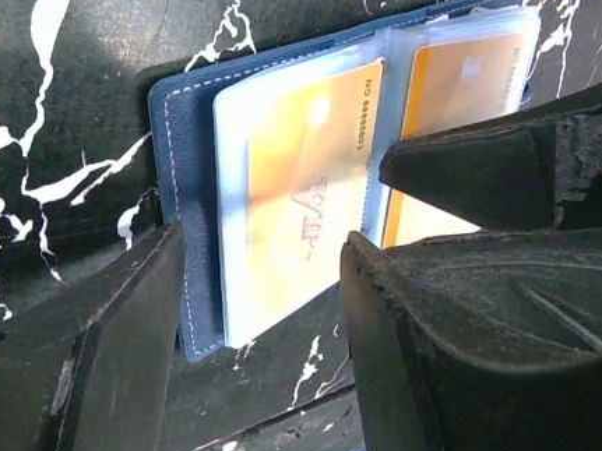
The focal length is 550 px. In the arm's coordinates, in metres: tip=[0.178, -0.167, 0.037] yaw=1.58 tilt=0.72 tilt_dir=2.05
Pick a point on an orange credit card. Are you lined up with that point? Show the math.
Orange credit card: at (312, 138)
Spot straight below the gripper: (230, 215)
Offset right in the picture ≈ 0.030 m
Offset up in the picture ≈ 0.016 m
Picture right, in the arm's axes = (cos(yaw), sin(yaw)) = (cos(1.58), sin(1.58)) = (-0.009, 1.000)
Picture up, in the arm's axes = (-sin(yaw), cos(yaw)) = (-1.000, -0.009)
Move = offset right · picture right + offset up · picture up = 0.030 · (-0.009, 1.000) + 0.016 · (-1.000, -0.009) = (-0.016, 0.030) m
New position = tip + move = (0.178, -0.167) + (-0.016, 0.030) = (0.162, -0.137) m
Length of the move = √((-0.016)² + 0.030²) = 0.034 m
Lined up (within 0.02 m)? 0.034 ≥ 0.02, so no
